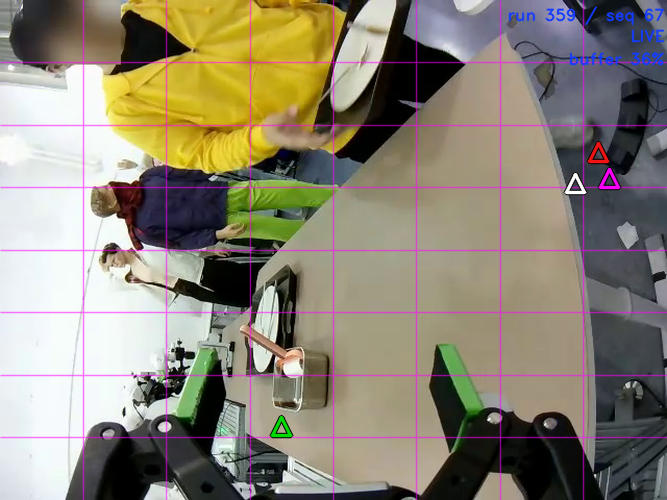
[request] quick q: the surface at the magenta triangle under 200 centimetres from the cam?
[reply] yes
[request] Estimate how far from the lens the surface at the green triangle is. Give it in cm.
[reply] 87.3 centimetres
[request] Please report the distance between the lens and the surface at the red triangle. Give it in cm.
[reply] 105.5 centimetres
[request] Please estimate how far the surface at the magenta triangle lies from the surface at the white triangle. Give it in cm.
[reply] 13.7 centimetres
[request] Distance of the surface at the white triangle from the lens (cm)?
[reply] 113.2 centimetres
